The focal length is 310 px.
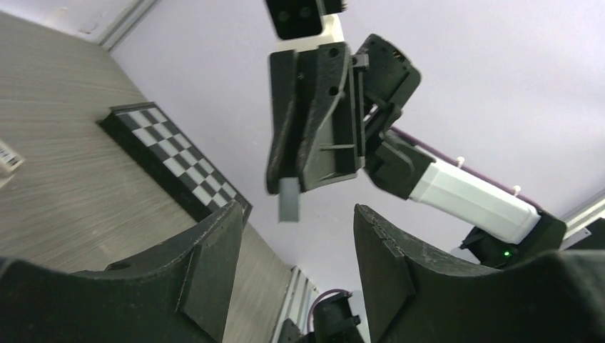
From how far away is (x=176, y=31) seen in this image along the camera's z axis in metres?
0.731

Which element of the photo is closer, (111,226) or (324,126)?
(324,126)

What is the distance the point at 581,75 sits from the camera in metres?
0.653

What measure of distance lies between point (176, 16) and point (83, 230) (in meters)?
0.572

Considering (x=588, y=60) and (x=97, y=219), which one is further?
(x=588, y=60)

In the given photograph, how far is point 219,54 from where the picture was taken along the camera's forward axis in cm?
72.7

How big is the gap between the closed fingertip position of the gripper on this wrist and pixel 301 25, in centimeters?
16.8

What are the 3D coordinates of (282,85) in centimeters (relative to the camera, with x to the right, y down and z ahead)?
(-1.4, -6.5, 22.7)

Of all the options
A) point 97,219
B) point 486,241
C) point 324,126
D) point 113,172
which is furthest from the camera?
point 113,172

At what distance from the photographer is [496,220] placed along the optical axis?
0.386 metres

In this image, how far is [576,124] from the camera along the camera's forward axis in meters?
0.670

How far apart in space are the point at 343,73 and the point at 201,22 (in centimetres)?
63.7

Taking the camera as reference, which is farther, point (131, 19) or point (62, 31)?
point (131, 19)

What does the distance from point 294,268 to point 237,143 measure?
34.3cm

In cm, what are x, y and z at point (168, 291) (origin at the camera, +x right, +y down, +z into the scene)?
(-3.0, 2.6, 6.7)

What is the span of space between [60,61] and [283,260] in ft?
2.016

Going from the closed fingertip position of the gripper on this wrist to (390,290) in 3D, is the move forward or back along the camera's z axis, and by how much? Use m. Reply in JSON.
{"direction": "back", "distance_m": 0.062}

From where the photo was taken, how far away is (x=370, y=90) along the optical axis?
305 mm

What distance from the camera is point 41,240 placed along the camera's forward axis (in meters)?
0.316

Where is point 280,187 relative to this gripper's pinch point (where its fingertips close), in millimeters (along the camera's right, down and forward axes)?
(-10, -10, 26)

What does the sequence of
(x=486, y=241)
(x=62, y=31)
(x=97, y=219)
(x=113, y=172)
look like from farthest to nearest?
(x=62, y=31) → (x=113, y=172) → (x=486, y=241) → (x=97, y=219)

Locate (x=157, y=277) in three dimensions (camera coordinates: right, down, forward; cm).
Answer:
(-3.0, 2.1, 6.3)

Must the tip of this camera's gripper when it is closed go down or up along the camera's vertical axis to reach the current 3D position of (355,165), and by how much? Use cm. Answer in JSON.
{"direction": "up", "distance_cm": 2.4}

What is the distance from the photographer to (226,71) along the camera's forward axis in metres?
0.731

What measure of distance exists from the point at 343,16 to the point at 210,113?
37.9 cm

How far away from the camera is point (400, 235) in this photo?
0.327 ft

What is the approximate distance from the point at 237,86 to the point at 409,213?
0.510 m
